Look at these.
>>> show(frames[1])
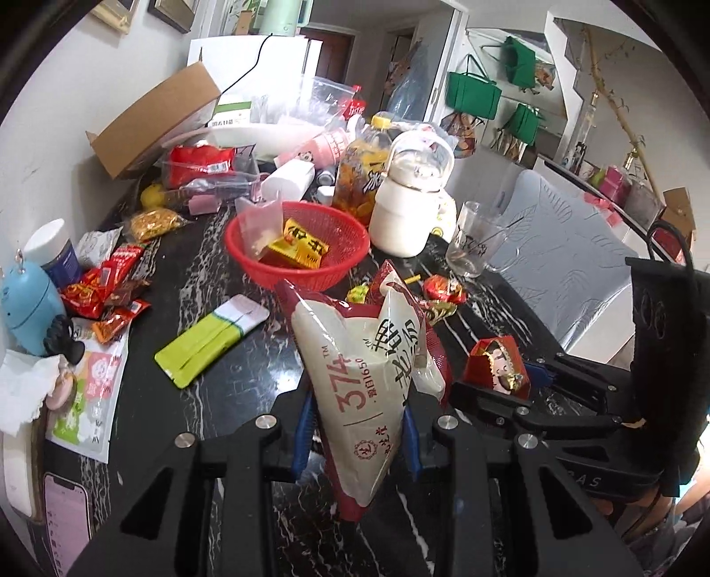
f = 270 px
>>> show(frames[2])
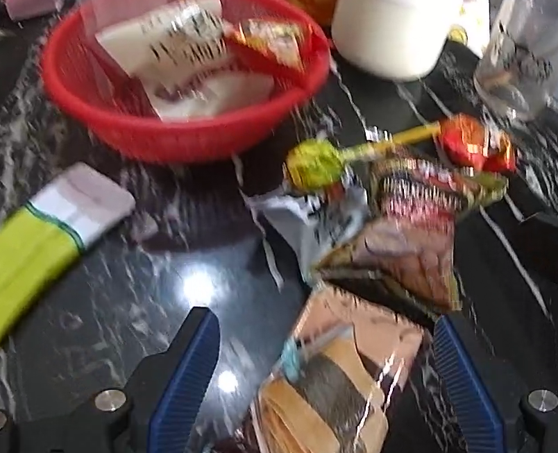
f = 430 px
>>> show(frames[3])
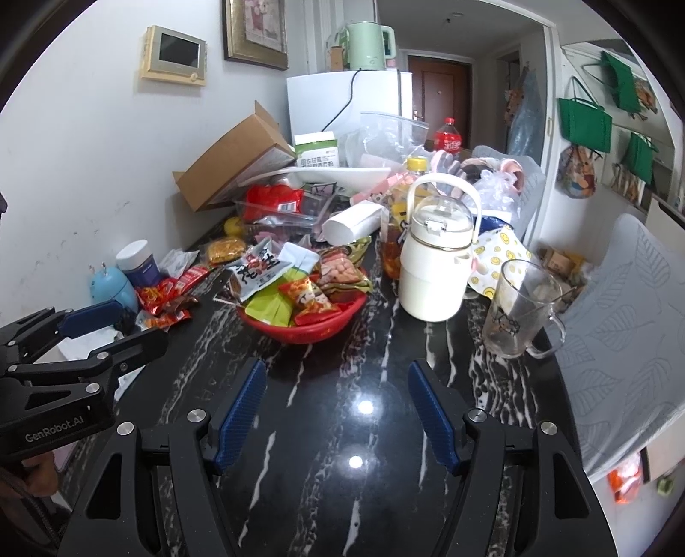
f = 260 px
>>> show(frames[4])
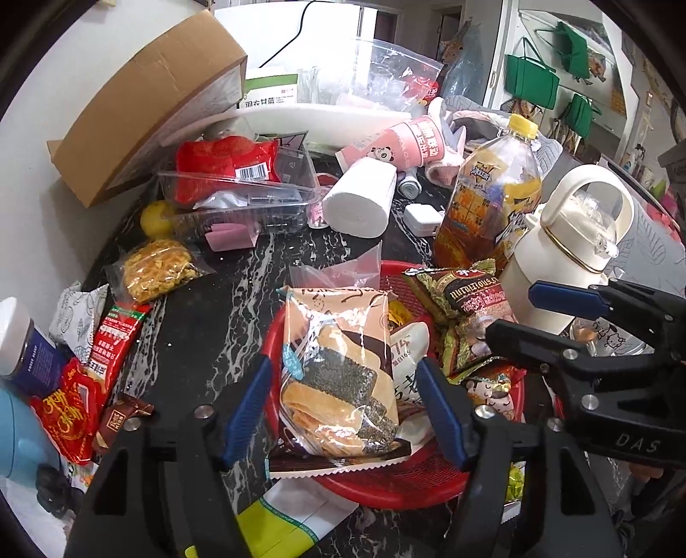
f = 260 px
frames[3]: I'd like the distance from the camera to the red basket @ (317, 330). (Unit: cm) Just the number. 28.4
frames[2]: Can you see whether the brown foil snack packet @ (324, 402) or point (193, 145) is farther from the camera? point (193, 145)
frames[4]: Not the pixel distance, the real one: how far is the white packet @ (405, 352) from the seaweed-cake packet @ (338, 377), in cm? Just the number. 4.6
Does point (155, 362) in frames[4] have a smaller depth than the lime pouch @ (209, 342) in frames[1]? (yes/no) yes
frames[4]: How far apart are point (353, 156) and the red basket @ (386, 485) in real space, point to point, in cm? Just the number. 41.2
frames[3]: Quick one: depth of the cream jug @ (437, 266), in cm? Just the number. 29.3
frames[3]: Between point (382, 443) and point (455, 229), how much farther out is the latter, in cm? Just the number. 4.0
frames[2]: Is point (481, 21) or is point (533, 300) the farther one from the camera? point (481, 21)
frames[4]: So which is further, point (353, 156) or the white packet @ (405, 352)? point (353, 156)
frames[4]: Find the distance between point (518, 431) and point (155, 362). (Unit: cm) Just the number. 25.7
